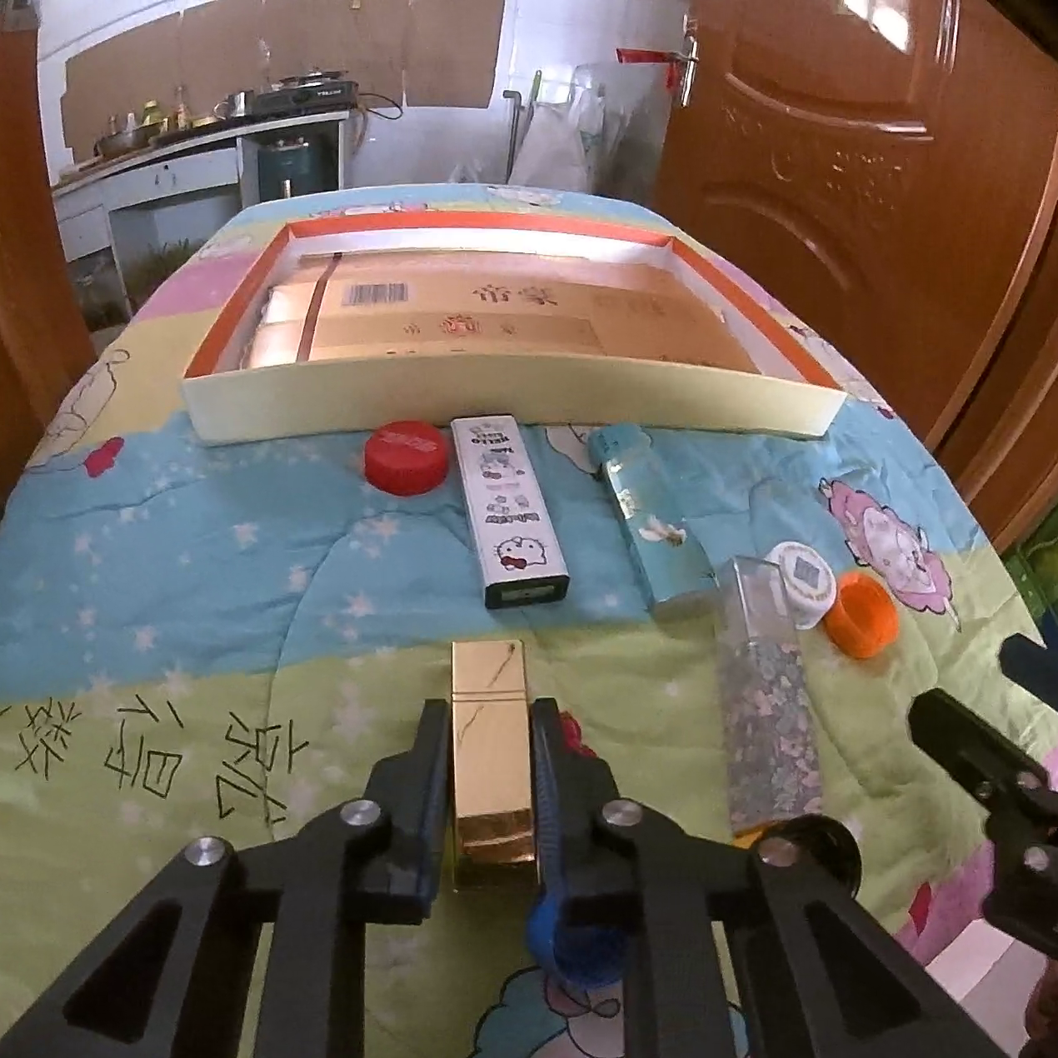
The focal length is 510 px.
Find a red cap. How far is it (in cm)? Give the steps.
Position in the image: (407, 456)
Edges: (363, 455), (449, 462)
Size in pixels = √((449 − 363)² + (462 − 455)²) = 86 px
True size ≈ 3.0 cm
Distance = focal length × true size ÷ size in pixels = 510 × 3.0 ÷ 86 = 17.8 cm
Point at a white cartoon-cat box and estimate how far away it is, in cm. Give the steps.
Position in the image: (511, 517)
Edges: (468, 517), (545, 502)
Size in pixels = √((545 − 468)² + (517 − 502)²) = 78 px
True size ≈ 2.5 cm
Distance = focal length × true size ÷ size in pixels = 510 × 2.5 ÷ 78 = 16.3 cm
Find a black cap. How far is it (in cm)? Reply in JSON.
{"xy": [824, 842], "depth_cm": 9.2}
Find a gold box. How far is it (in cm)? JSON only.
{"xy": [491, 667], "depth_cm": 12.0}
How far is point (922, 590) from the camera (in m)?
0.17
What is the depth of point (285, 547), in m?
0.15
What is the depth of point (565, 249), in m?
0.33
